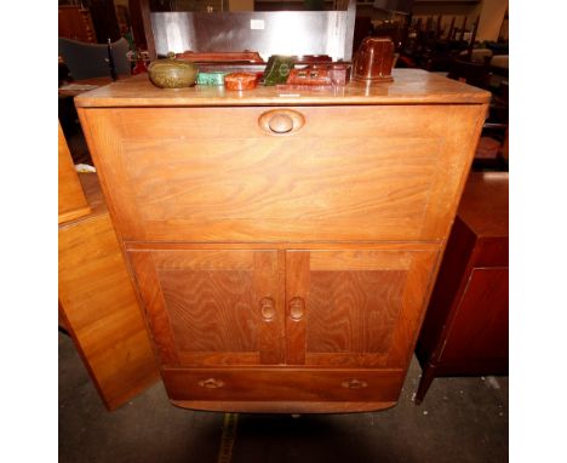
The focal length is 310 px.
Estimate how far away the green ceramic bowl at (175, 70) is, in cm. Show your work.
Edges: (147, 71), (197, 71)
True span ≈ 12.5 cm
Span in the image = 197 − 147 = 50 px
Depth = focal length × true span ÷ span in the image = 310 × 12.5 ÷ 50 = 77.5 cm
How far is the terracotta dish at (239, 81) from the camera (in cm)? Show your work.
Edges: (224, 81), (258, 81)
True span ≈ 8.4 cm
Span in the image = 258 − 224 = 34 px
Depth = focal length × true span ÷ span in the image = 310 × 8.4 ÷ 34 = 76.6 cm
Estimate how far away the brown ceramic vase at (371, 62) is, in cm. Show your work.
Edges: (373, 36), (373, 81)
True span ≈ 12.4 cm
Span in the image = 81 − 36 = 45 px
Depth = focal length × true span ÷ span in the image = 310 × 12.4 ÷ 45 = 85.4 cm
